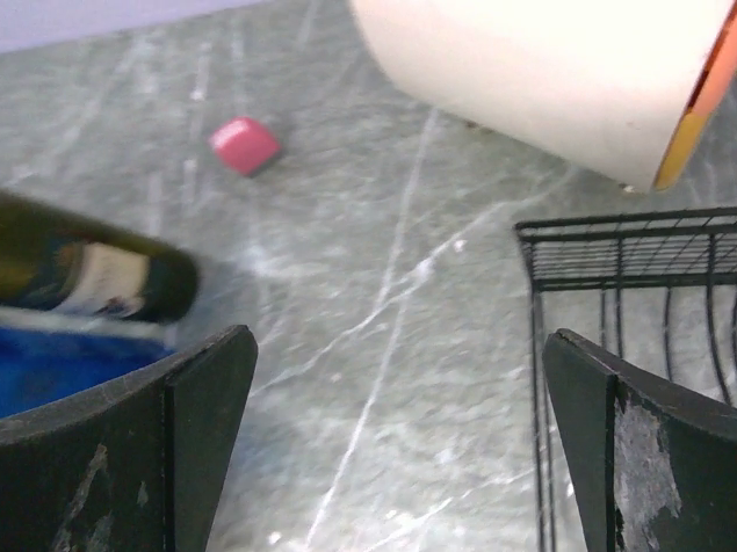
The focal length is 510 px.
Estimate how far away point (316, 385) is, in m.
0.40
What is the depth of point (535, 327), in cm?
36.0
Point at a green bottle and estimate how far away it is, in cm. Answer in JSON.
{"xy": [11, 252], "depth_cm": 29.4}
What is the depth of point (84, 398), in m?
0.09
